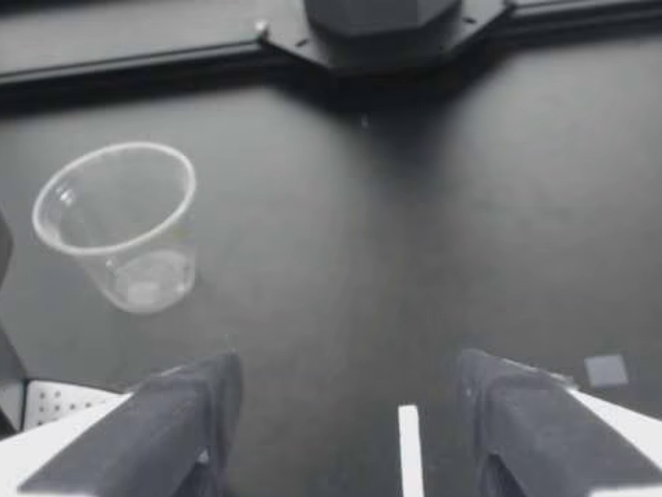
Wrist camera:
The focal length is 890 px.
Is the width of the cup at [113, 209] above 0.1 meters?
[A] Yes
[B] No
B
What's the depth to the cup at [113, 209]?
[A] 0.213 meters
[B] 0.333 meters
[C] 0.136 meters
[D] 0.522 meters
D
